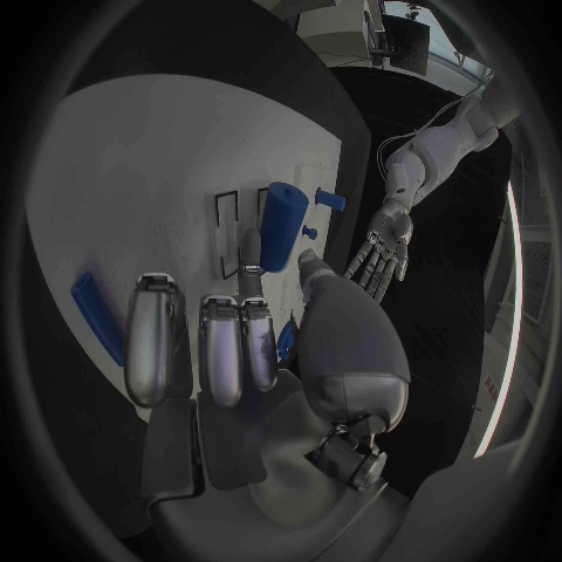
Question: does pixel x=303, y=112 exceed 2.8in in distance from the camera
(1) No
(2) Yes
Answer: (2) Yes

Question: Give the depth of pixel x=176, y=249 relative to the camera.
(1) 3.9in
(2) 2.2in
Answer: (1) 3.9in

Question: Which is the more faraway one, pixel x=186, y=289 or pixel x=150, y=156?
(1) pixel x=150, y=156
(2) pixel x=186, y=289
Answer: (2) pixel x=186, y=289

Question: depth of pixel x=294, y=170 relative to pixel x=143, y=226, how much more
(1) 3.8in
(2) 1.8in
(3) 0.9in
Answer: (1) 3.8in

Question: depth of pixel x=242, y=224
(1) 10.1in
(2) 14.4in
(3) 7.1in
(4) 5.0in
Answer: (4) 5.0in

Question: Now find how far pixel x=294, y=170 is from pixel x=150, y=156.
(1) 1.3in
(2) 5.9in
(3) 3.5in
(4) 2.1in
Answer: (2) 5.9in

